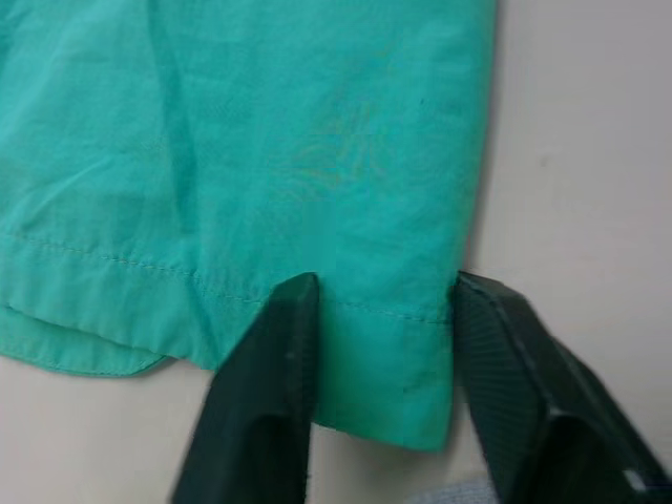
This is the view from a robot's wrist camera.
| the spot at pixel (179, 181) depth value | 0.117 metres. |
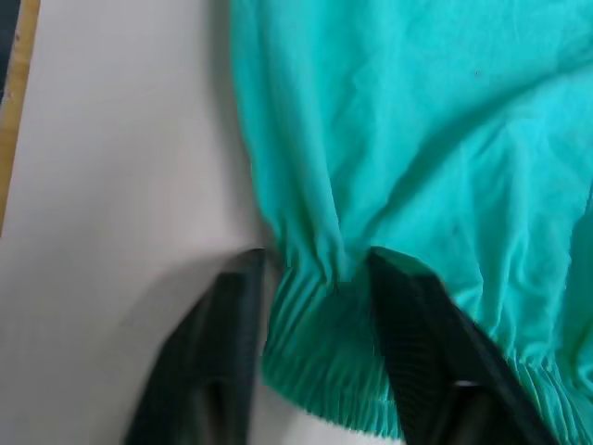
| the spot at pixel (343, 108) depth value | 0.100 metres. |
